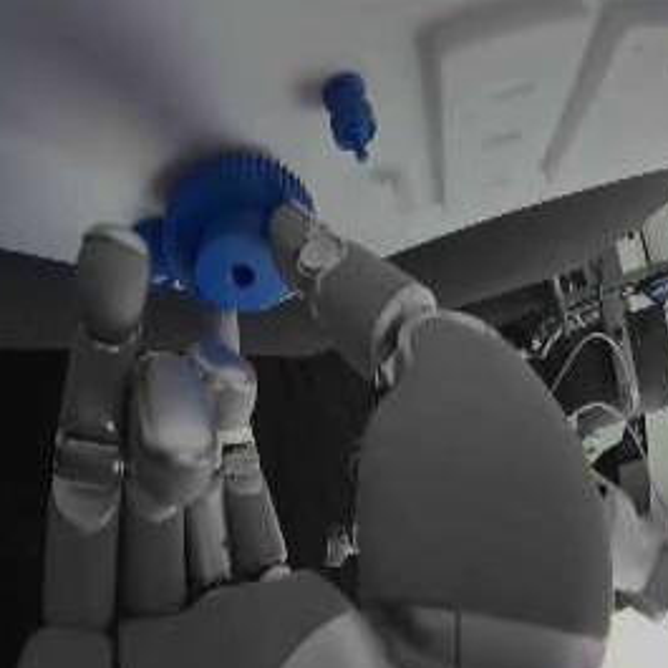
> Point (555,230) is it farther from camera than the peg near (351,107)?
Yes
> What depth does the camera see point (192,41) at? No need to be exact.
About 7 centimetres
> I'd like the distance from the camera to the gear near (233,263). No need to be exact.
About 12 centimetres
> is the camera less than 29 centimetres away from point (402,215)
Yes
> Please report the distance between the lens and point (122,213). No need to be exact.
About 12 centimetres
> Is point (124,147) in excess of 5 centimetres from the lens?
Yes
